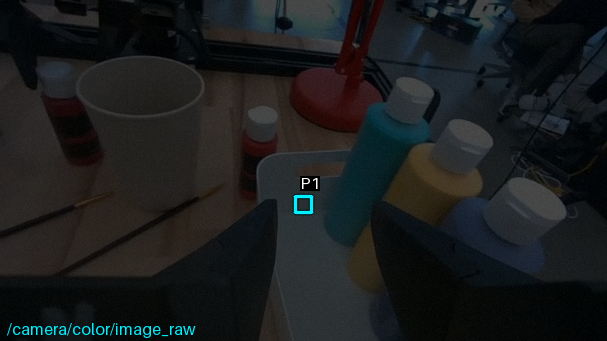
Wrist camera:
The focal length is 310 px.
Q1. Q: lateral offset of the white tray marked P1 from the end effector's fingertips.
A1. left by 0.008 m

